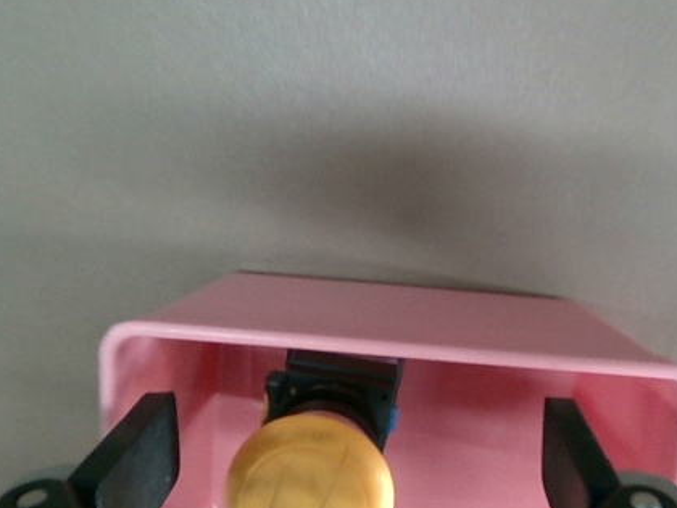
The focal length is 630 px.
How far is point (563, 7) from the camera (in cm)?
20.7
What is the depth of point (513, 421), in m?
0.224
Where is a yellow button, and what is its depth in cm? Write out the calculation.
Pixel: (311, 494)
Endpoints: (226, 491), (394, 491)
Apparent span = 394 − 226 = 168 px
Real span ≈ 3.8 cm
Depth = focal length × real span ÷ apparent span = 630 × 3.8 ÷ 168 = 14.2 cm
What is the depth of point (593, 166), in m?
0.215
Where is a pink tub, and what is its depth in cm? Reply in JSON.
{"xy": [487, 353], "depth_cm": 15.5}
